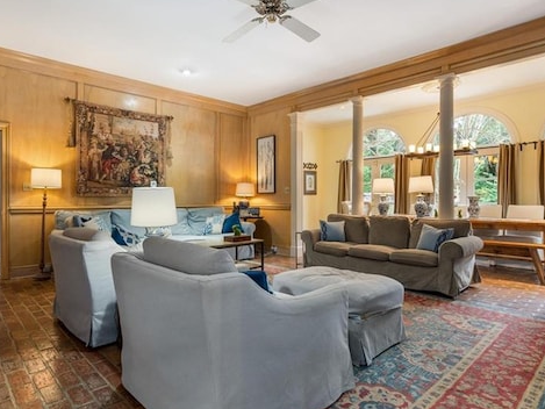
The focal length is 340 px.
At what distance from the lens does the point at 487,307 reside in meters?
3.71

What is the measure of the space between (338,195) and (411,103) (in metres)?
2.64

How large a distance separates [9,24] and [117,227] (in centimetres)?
280

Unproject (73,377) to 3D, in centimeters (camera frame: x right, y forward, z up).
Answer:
(-126, 208, -109)

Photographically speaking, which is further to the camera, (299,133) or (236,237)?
(299,133)

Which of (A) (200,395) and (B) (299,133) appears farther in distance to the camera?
(B) (299,133)

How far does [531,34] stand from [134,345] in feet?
16.7

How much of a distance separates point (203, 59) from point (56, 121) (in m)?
2.37

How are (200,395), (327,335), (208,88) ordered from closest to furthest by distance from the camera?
(200,395), (327,335), (208,88)

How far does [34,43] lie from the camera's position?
13.6 ft

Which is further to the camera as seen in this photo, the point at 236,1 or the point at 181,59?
the point at 181,59

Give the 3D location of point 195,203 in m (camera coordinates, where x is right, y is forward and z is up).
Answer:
(-1.52, 6.63, 0.01)

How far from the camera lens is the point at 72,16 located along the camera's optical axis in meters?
3.54

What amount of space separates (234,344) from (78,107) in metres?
5.02

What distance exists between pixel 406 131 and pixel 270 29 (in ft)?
15.6

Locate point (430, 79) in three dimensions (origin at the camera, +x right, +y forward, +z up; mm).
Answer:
(2168, 4944, 1734)

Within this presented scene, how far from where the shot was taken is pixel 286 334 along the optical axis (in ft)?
5.26

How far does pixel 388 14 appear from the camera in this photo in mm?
3738

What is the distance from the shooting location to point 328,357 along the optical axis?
185cm

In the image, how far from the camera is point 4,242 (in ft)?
14.4

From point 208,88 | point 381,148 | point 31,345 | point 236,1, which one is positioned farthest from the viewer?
point 381,148

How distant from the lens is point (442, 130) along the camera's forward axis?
4.87 m

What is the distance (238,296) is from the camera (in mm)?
1383
